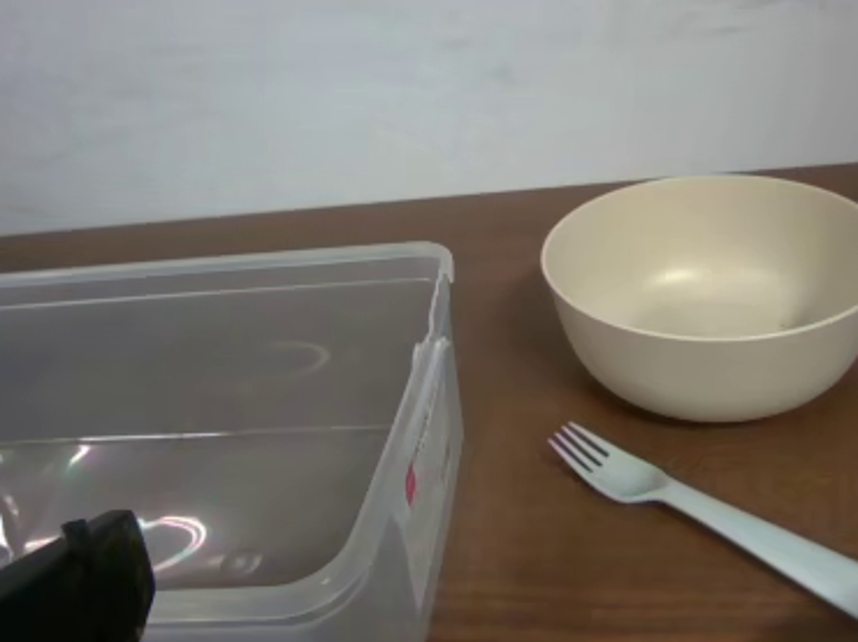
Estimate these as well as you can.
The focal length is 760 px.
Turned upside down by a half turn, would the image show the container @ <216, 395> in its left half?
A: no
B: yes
A
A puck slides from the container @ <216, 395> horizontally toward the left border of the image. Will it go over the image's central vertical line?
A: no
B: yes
A
